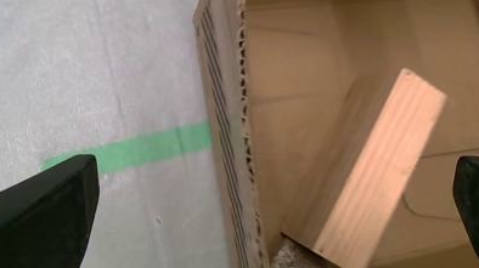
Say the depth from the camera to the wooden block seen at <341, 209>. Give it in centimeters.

~27.3 cm

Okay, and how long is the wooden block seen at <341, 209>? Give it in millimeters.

~120 mm

